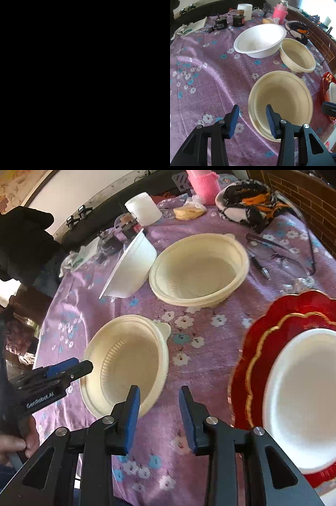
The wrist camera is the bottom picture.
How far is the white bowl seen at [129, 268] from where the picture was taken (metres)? around 0.214 m
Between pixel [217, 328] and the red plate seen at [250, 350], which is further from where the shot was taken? pixel [217, 328]
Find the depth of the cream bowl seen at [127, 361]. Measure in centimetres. around 22.3 cm
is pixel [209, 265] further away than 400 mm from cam no
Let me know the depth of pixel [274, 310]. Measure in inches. around 5.4 in
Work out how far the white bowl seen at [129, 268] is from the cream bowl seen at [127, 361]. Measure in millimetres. around 137 mm
